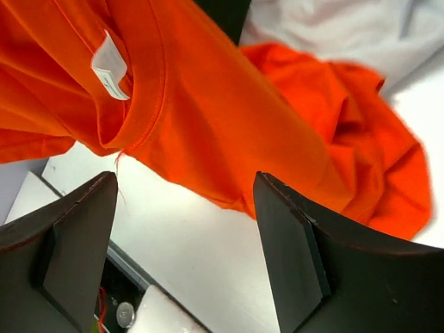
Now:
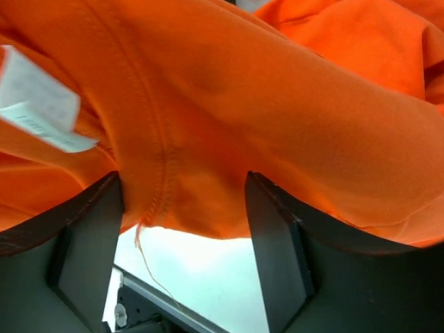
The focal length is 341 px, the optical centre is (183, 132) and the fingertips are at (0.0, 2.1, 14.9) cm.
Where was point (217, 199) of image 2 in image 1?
[177, 155]
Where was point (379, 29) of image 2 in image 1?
[322, 89]
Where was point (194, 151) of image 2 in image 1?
[176, 123]
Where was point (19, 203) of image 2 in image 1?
[55, 110]
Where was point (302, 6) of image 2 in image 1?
[284, 56]
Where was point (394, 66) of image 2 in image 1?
[322, 115]
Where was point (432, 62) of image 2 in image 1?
[344, 120]
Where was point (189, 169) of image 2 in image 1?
[168, 131]
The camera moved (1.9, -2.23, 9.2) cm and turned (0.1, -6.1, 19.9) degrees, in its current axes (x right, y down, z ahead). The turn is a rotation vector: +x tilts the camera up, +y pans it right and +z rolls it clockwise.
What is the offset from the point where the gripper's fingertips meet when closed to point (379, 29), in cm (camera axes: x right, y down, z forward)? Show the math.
Match in image 1: (322, 89)
Lens distortion: small
With the camera's turn undone = (322, 89) rotated by (-0.1, 6.1, -19.9) degrees = (341, 34)
Parallax in x = 341 − 379 = -38 px
Pixels from centre = 341 − 183 = 158 px
Depth = (focal length × move right − pixels from centre × move ahead) / parallax = (341 × 1.9 − 158 × 9.2) / (-38) = (647.9 − 1453.6) / (-38) = -805.7 / (-38) = 21.2 cm
Right of the camera ≈ 12.4 cm
Down from the camera ≈ -6.5 cm
From the fingertips = (right, down, depth) − fingertips = (12.4, -6.5, 21.2) − (0.0, 2.1, 14.9) = (12.4, -8.6, 6.3) cm
Between the fingers? no
